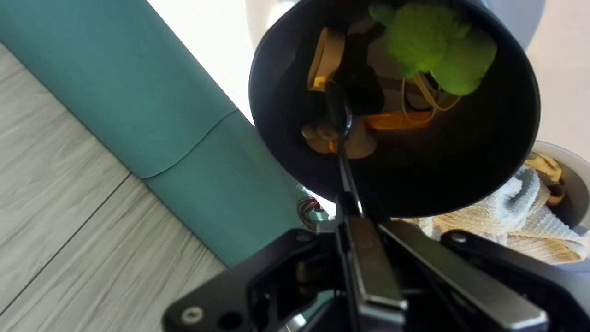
<question>Estimate the camera's range to the pot near <442, 180>. Round it.</question>
<answer>Seen from the camera, the pot near <442, 180> lies at a depth of 24 cm.</answer>
<question>The surface at <404, 188> or the surface at <83, 296>, which one's closer?</question>
<answer>In the comparison between the surface at <83, 296> and the surface at <404, 188>, the closer to the camera is the surface at <404, 188>.</answer>
<question>From where the camera stands, is the surface at <24, 296> or the surface at <521, 134> closer?</question>
<answer>Out of the surface at <24, 296> and the surface at <521, 134>, closest to the camera is the surface at <521, 134>.</answer>
<question>how far apart the pot near <442, 180> and the surface at <103, 55>
Round it.</question>
<answer>Measured in 3D, the distance from the pot near <442, 180> to the surface at <103, 55> is 123 cm.</answer>
<question>Distance between the surface at <24, 296> and the surface at <57, 269> please
Round it.</question>
<answer>From the surface at <24, 296> to the surface at <57, 269> it is 11 cm.</answer>
